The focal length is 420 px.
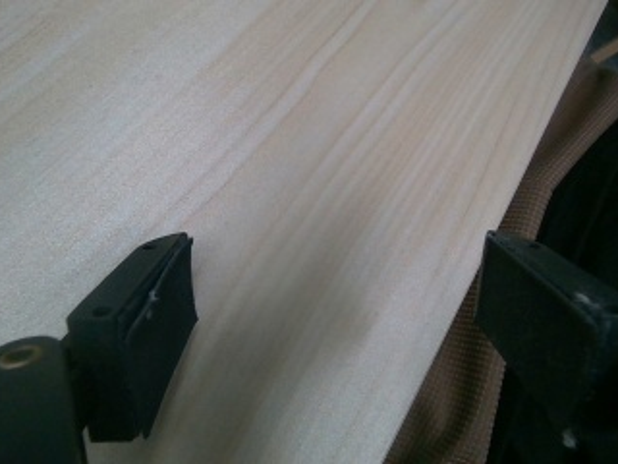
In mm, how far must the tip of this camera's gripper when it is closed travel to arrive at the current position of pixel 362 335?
26

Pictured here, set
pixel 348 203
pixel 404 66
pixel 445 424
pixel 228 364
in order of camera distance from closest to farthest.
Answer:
pixel 228 364, pixel 348 203, pixel 404 66, pixel 445 424

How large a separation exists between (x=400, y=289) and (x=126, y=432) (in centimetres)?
8.6

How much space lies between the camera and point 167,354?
7.8 centimetres

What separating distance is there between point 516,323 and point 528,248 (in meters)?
0.016

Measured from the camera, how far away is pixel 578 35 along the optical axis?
191 millimetres

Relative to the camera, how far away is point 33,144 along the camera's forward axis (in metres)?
0.102

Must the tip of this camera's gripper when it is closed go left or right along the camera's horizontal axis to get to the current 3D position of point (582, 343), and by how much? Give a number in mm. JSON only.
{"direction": "right", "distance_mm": 36}

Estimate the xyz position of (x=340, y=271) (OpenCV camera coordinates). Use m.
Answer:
(0.009, 0.012, 0.123)

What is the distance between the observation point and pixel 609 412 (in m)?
0.067

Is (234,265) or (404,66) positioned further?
(404,66)

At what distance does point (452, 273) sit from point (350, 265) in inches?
1.42

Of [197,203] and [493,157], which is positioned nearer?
[197,203]

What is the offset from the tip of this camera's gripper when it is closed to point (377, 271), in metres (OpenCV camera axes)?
(0.014, 0.005, 0.014)

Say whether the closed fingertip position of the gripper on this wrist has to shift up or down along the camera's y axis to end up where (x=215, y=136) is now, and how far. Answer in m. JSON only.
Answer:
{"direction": "up", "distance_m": 0.034}

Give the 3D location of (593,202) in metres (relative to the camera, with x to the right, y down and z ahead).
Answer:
(0.148, -0.015, 0.221)

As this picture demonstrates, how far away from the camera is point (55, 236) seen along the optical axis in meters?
0.098

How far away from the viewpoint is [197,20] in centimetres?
12.6

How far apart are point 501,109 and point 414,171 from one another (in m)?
0.052

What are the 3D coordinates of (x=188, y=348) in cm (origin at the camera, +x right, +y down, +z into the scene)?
(-3.0, 2.9, 10.3)

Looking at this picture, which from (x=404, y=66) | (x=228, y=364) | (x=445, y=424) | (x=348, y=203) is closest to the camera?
(x=228, y=364)

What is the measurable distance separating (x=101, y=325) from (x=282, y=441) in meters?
0.064

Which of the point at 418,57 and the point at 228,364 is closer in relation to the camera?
the point at 228,364

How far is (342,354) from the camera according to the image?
0.383 feet

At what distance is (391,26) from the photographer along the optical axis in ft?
0.503

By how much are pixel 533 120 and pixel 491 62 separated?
0.028m

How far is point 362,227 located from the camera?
0.422ft
